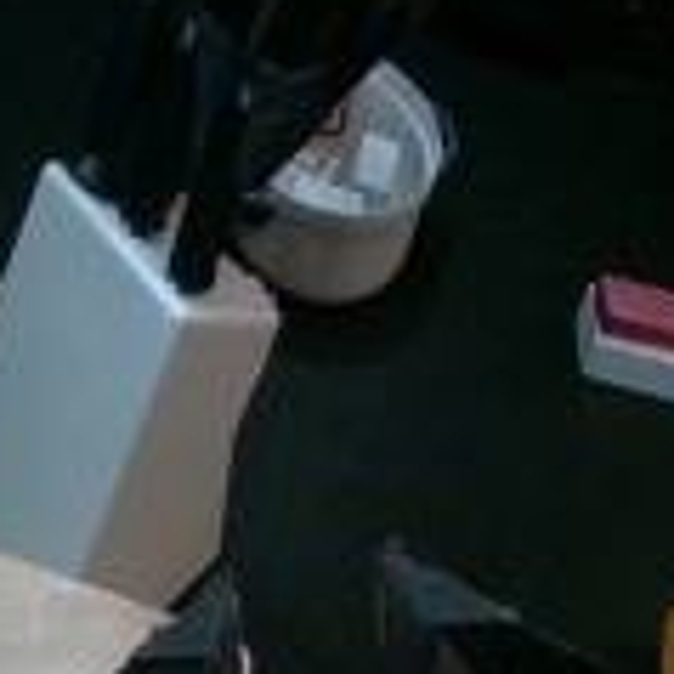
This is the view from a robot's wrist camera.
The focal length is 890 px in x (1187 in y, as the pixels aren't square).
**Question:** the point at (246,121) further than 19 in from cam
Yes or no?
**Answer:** no

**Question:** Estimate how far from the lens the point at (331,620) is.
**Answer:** approx. 0.39 m

